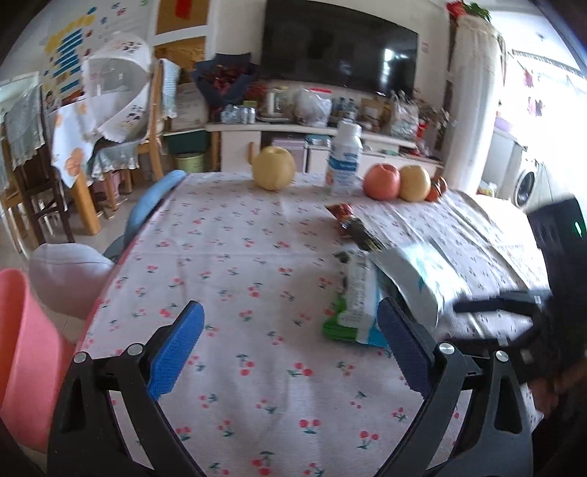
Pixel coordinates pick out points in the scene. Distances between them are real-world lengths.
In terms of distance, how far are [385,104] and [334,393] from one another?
181.7 cm

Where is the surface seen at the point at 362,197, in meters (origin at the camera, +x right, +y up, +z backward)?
(0.140, 0.082, -0.415)

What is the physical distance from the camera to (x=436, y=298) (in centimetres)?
16.0

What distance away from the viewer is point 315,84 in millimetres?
1320

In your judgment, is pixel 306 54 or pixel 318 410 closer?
pixel 318 410

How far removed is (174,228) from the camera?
28.3 cm

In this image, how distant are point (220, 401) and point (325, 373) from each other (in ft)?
0.262

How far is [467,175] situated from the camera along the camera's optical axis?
138.9 cm

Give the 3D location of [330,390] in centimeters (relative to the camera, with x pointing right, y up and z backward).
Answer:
(2.9, -10.9, -13.4)

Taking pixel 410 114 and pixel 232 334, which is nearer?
pixel 232 334

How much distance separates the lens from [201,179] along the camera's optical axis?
17.01 inches

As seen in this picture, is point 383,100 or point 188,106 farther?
point 383,100

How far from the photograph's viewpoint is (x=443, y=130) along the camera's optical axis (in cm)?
147.0

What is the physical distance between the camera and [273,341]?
167 millimetres

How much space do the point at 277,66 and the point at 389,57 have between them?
88.0cm

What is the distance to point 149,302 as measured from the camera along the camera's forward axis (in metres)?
0.181

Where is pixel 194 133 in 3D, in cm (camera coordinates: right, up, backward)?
(-60.6, 67.8, -123.2)

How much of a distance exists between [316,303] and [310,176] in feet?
1.121

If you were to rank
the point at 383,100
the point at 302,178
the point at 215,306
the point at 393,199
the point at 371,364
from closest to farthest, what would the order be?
the point at 371,364 < the point at 215,306 < the point at 393,199 < the point at 302,178 < the point at 383,100

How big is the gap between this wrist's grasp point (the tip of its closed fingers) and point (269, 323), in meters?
0.065

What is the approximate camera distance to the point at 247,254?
0.253m

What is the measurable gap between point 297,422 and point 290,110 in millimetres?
1499

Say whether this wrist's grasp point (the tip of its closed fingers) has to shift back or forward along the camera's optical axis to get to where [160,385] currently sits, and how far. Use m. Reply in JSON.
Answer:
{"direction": "back", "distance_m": 0.073}

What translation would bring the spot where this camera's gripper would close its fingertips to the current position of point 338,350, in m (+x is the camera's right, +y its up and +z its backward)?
(0.039, -0.055, -0.032)

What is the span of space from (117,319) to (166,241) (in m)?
0.125

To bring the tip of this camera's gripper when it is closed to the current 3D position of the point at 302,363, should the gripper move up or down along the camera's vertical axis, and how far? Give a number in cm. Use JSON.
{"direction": "down", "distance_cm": 5.9}

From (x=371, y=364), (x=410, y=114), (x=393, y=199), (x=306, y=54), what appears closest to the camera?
(x=371, y=364)
